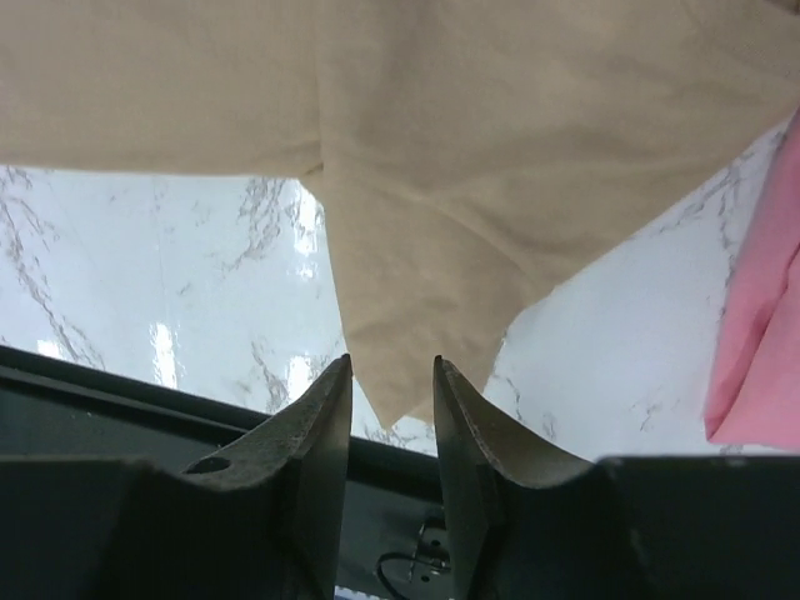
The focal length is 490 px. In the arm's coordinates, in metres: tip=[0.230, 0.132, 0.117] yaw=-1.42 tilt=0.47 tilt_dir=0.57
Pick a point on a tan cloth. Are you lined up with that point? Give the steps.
Tan cloth: pixel (479, 143)
Going straight down, the gripper lands at: (436, 255)
Gap right in the image ≈ 0.018 m
Gap up in the image ≈ 0.054 m
Image right, in the arm's axes = (cos(yaw), sin(yaw)) = (cos(-1.42), sin(-1.42)) = (0.150, -0.989)
Image up, in the arm's axes = (-sin(yaw), cos(yaw)) = (0.989, 0.150)
Move = gap right * image right + gap up * image up = 0.018 * (0.150, -0.989) + 0.054 * (0.989, 0.150) = (0.056, -0.010) m
Goal = tip + move = (0.230, 0.132) + (0.056, -0.010) = (0.286, 0.122) m
Length of the move = sqrt(0.056^2 + (-0.010)^2) = 0.057 m
Lined up (within 0.02 m)? 0.057 >= 0.02, so no
